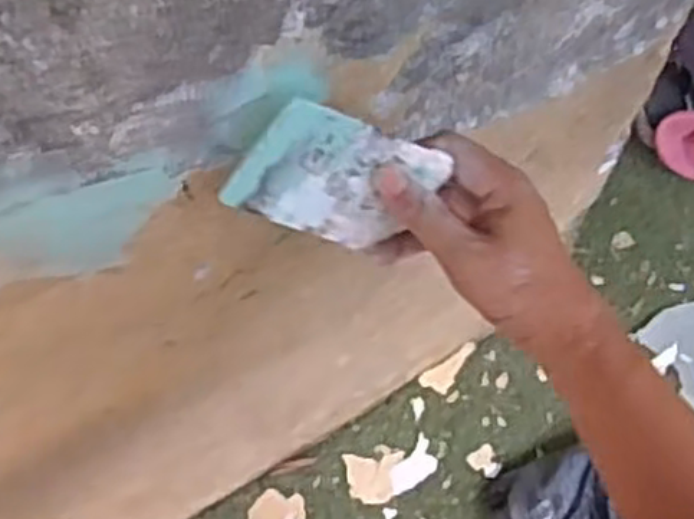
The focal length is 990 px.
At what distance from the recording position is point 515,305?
0.501 m

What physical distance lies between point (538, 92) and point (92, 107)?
1.228ft

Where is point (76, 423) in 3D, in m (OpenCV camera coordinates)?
(-0.211, 0.126, 0.785)

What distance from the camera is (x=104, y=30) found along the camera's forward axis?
1.268 ft

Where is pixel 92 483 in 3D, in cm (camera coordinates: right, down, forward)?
(-23.9, 20.8, 94.7)

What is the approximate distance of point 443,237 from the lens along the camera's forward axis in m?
0.510

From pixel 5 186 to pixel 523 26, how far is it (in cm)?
32.7

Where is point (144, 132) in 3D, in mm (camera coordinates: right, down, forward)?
(-97, -61, 469)

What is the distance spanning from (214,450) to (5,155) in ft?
2.368

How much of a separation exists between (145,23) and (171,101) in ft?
0.218

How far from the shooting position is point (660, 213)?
4.765 ft

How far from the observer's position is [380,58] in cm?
53.0

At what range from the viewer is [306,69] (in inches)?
19.47

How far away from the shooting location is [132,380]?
76.6 cm

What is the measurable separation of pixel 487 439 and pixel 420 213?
91.6 centimetres

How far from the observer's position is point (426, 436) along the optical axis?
4.548ft

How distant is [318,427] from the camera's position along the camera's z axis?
1329mm
